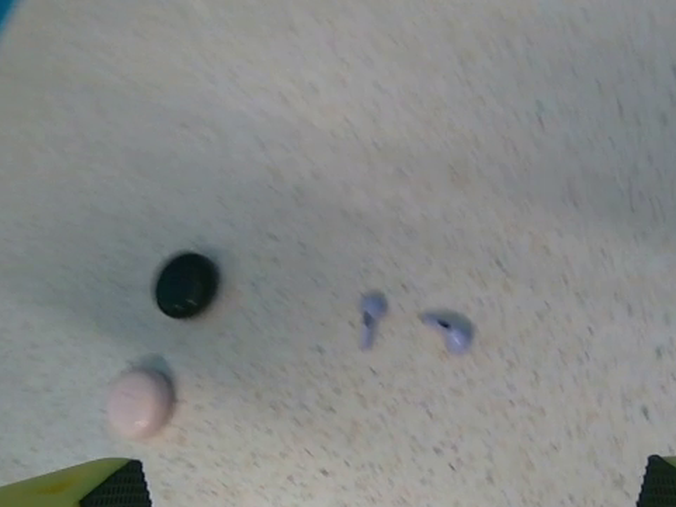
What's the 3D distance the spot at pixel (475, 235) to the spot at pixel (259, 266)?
Best guess: 153 mm.
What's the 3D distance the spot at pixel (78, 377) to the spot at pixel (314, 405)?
Best guess: 205 mm.
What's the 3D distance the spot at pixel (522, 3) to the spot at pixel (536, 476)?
Best guess: 302 mm.
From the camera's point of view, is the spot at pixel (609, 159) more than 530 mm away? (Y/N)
N
